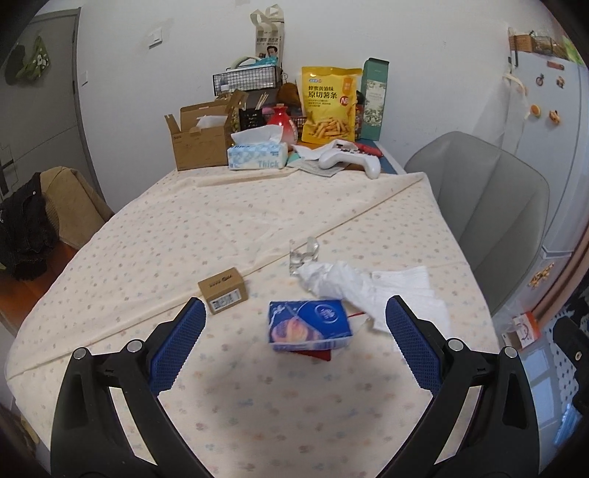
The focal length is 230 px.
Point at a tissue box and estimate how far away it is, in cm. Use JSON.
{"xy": [305, 324], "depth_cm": 19.1}
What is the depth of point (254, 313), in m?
0.232
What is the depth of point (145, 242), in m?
0.322
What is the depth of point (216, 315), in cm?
22.7
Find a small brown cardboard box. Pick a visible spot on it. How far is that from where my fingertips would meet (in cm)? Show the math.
Where the fingertips would meet: at (293, 294), depth ~ 13.1 cm
Small brown cardboard box: at (224, 289), depth ~ 21.7 cm
Ahead = object depth - fingertip depth = 21.7 - 13.1 = 8.6 cm
Right of the fingertips ~ -7.1 cm
Down from the fingertips ~ 2.0 cm
Distance = sqrt(ahead**2 + right**2 + down**2) = sqrt(8.6**2 + (-7.1)**2 + 2.0**2) = 11.3 cm
